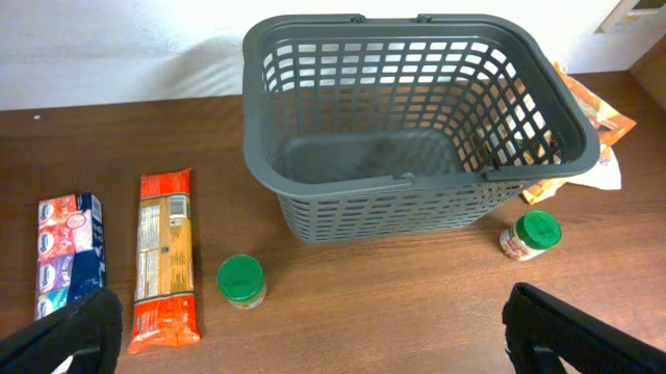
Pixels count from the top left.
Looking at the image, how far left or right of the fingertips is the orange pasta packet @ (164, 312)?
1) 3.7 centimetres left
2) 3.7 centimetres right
1
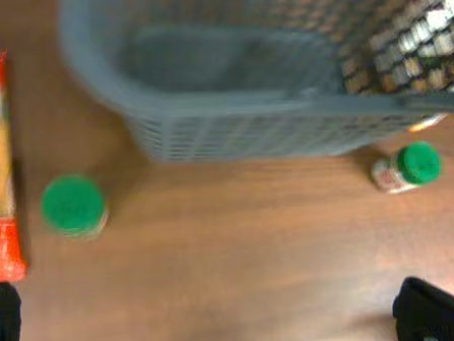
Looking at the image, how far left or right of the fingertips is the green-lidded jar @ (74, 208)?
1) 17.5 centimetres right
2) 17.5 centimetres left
2
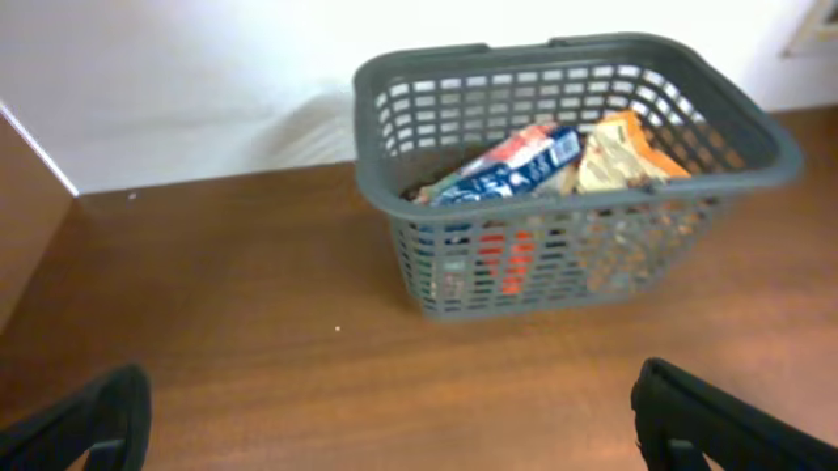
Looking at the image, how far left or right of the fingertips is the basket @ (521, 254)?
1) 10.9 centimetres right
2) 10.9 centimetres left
1
